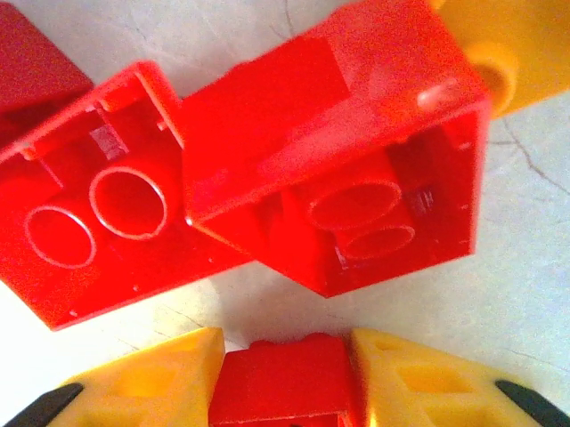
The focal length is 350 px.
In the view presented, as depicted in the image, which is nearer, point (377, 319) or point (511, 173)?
point (511, 173)

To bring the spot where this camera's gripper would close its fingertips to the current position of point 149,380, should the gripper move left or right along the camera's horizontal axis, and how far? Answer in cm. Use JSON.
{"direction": "left", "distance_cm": 2.8}

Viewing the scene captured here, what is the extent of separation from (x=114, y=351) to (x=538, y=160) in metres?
0.120

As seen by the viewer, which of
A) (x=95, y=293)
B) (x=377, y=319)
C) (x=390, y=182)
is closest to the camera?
(x=390, y=182)

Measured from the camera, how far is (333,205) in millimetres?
52

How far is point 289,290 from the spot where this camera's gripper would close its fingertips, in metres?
0.017

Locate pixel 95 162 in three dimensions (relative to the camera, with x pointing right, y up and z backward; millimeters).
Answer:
(-34, 10, -64)

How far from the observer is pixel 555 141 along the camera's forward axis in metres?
0.063

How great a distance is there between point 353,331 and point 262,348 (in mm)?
24

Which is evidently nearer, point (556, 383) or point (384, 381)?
point (384, 381)

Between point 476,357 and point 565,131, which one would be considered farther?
point 476,357

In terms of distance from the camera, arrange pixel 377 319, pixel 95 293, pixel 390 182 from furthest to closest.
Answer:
pixel 377 319
pixel 95 293
pixel 390 182

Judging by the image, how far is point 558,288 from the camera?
7.8 centimetres

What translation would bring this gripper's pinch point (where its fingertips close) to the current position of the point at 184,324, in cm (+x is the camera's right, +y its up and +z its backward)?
(-2.8, 0.4, -0.5)

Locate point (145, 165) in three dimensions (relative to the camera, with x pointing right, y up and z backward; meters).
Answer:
(-0.021, 0.007, -0.053)

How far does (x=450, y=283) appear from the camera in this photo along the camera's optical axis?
8.1 cm

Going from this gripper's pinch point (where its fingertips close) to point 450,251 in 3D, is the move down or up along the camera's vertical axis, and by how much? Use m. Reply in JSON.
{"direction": "up", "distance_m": 0.029}

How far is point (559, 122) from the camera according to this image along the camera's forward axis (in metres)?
0.062

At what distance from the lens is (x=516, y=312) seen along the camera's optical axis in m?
0.082

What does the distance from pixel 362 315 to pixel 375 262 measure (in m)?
0.026

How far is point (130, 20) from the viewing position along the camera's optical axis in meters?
0.062

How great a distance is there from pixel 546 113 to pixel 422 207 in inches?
1.10

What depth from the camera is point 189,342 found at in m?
0.081

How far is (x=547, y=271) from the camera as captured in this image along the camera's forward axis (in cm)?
7.6

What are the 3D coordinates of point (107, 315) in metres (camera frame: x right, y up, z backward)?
(-0.050, -0.029, -0.100)

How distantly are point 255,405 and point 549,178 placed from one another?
76 mm

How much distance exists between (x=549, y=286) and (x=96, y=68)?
4.19 inches
